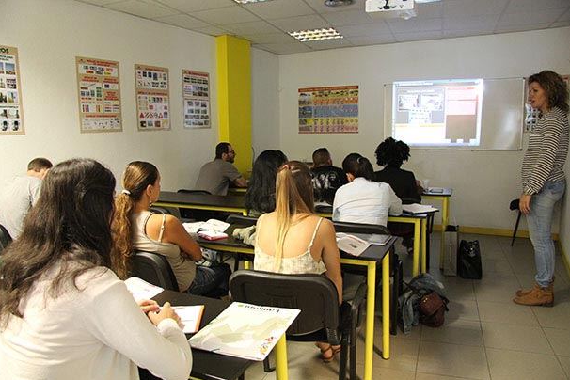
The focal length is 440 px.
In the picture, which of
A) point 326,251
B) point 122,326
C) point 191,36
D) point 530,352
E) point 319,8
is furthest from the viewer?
point 191,36

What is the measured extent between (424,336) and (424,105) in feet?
12.0

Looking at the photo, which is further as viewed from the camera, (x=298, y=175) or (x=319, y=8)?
(x=319, y=8)

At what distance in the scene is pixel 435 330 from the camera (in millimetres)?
3017

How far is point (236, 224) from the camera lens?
2.91m

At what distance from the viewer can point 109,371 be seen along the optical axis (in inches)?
41.8

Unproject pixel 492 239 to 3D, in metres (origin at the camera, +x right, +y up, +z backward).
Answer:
(2.55, -0.61, -5.43)

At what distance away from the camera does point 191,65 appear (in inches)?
198

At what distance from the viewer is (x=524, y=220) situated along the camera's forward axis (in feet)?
18.2

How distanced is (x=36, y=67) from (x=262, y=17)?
215 centimetres

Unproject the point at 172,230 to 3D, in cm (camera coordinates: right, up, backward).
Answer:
(-55, -20, -217)

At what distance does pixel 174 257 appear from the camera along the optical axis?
2.22 meters

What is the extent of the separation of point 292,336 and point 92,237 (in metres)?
1.21

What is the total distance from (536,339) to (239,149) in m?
3.87

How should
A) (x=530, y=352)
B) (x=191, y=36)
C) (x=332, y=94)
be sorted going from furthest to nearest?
(x=332, y=94)
(x=191, y=36)
(x=530, y=352)

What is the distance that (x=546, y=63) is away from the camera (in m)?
5.16

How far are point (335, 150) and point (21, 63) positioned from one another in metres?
4.15

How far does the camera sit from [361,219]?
303cm

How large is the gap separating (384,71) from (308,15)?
1.90 metres

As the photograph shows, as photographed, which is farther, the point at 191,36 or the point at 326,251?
the point at 191,36

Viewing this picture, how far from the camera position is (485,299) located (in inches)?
139

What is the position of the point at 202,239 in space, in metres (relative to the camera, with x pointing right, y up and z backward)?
(-0.47, -0.28, -2.53)
